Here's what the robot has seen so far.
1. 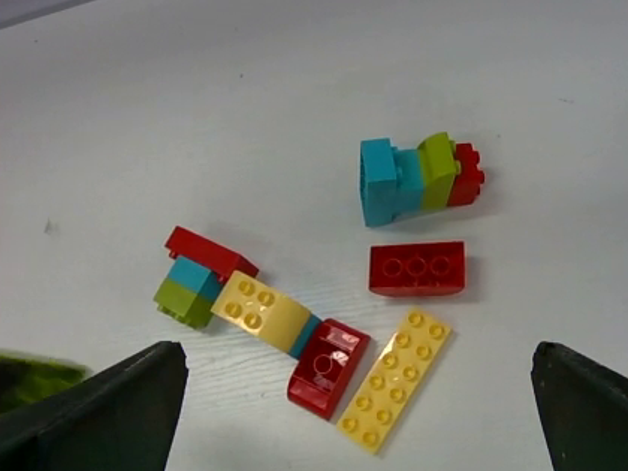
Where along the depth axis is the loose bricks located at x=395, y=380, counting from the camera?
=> 14.5 inches
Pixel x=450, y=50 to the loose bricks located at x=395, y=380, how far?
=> 10.3 inches
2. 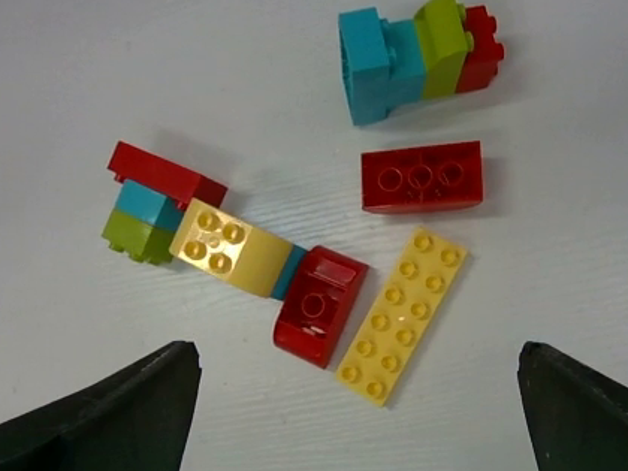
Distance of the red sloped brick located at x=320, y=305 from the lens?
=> 12.4 inches
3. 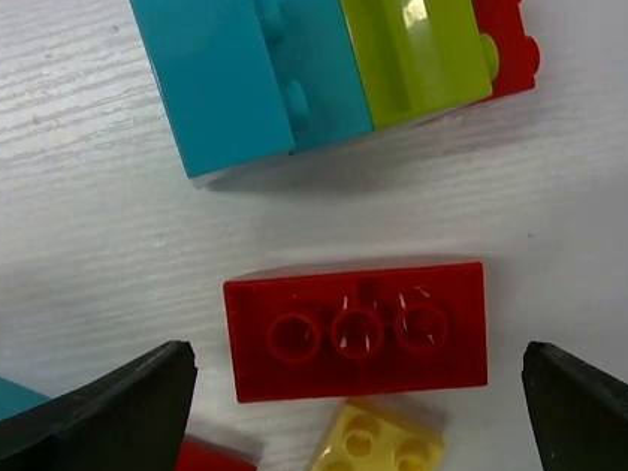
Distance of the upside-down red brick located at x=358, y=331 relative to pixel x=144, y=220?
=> 2.6 inches
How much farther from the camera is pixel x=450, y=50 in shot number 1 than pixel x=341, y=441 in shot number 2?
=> 5.9 inches
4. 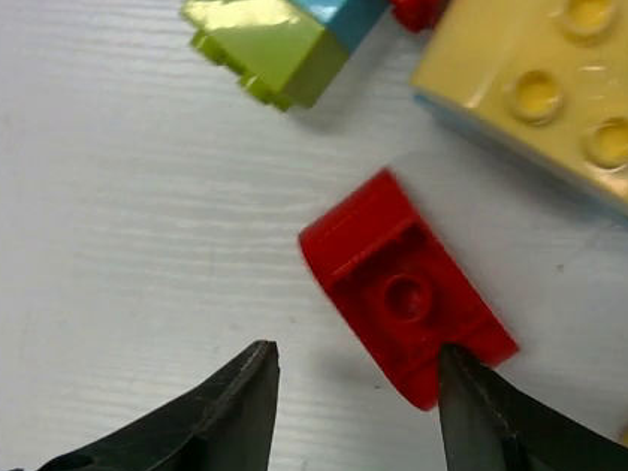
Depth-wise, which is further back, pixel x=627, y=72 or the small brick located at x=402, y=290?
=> the small brick located at x=402, y=290
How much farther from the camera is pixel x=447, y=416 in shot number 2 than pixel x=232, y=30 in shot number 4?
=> 6.2 inches
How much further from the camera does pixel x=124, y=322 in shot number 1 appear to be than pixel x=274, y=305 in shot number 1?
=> 3.9 inches
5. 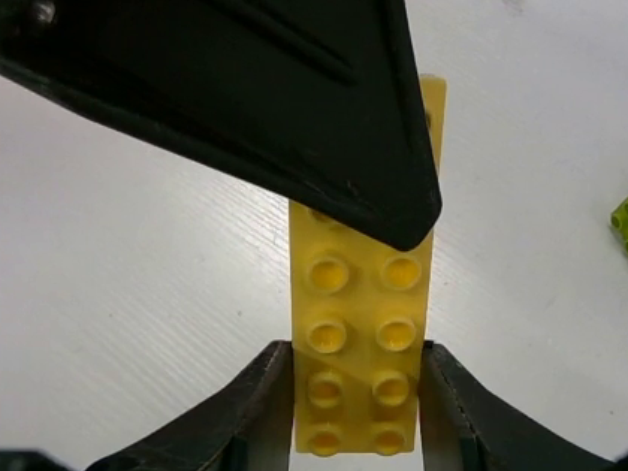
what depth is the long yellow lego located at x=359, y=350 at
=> 5.4 inches
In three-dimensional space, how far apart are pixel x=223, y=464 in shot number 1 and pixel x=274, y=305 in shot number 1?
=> 4.8 inches
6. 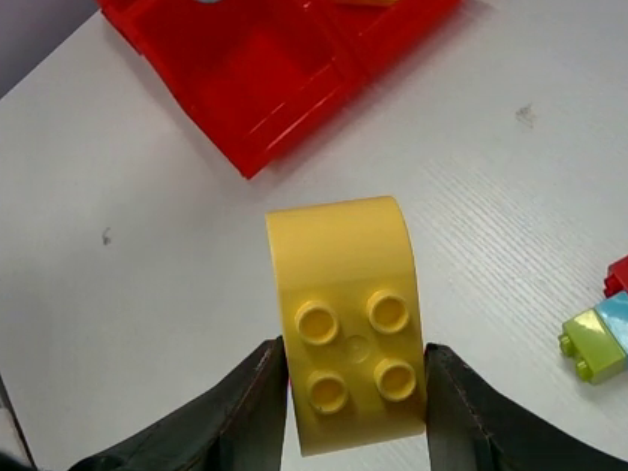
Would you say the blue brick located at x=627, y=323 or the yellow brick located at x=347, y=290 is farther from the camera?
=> the blue brick
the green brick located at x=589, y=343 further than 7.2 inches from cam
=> yes
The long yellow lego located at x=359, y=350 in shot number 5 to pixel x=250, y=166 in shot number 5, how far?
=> 2.2 inches
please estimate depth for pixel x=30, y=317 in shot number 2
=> 15.8 inches
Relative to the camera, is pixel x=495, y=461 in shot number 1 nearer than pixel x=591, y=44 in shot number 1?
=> yes
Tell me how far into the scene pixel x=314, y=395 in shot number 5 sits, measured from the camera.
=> 5.5 inches
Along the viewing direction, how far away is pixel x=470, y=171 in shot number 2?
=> 11.7 inches
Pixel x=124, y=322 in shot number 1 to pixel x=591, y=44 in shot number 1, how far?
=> 16.2 inches
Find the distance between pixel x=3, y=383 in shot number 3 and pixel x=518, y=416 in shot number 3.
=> 5.9 inches
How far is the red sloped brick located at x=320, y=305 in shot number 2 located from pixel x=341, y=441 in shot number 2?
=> 3.0 inches
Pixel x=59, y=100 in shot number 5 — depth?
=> 3.4 inches
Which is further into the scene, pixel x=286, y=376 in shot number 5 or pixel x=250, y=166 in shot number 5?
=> pixel x=286, y=376 in shot number 5
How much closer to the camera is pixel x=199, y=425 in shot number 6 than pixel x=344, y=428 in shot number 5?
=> 2.0 inches
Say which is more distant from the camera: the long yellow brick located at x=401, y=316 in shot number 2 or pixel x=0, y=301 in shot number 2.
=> pixel x=0, y=301 in shot number 2
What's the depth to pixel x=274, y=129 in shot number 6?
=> 17.5 inches
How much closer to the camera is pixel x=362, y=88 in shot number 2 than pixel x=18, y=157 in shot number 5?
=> 2.1 inches
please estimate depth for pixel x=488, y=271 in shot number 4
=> 6.4 inches
